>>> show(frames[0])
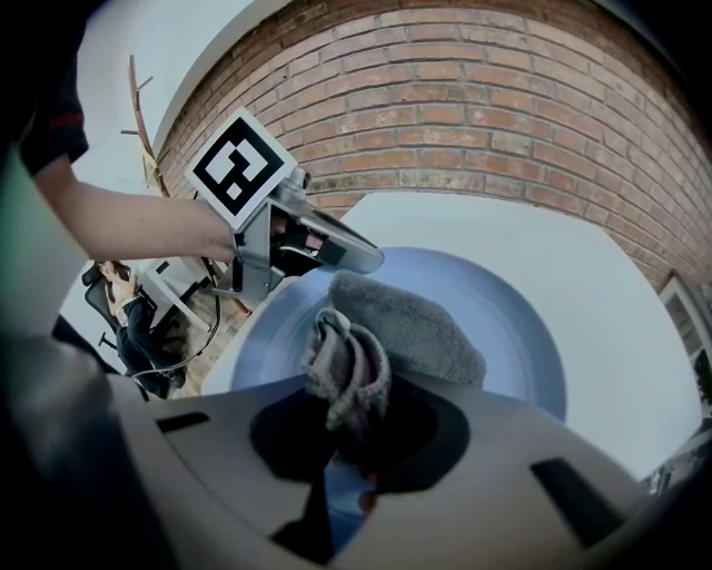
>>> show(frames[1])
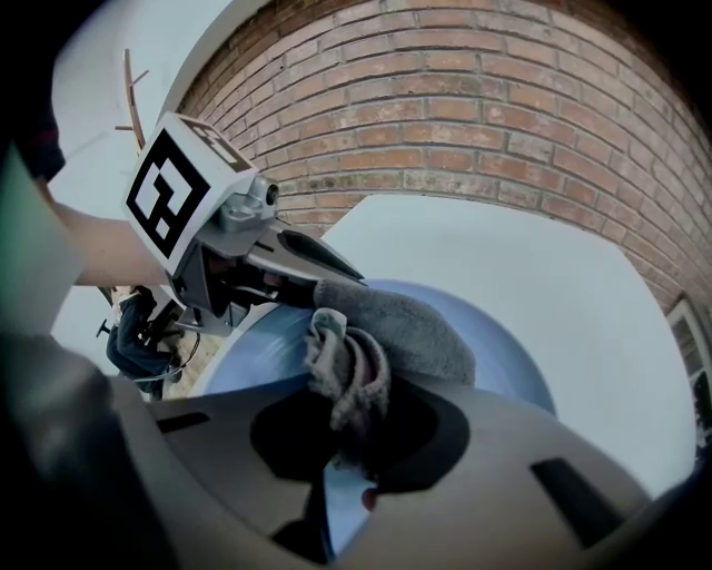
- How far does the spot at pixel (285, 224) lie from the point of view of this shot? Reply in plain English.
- Close to 14.5 cm.
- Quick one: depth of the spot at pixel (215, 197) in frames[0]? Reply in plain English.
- It's about 8.8 cm away.
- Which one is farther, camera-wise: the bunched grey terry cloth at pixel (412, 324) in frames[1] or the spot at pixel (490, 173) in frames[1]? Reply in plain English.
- The farther one is the spot at pixel (490, 173) in frames[1].
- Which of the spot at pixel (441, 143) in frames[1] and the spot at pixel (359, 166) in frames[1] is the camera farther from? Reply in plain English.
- The spot at pixel (359, 166) in frames[1] lies farther out.
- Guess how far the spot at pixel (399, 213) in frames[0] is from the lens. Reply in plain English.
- Looks like 37.1 cm.
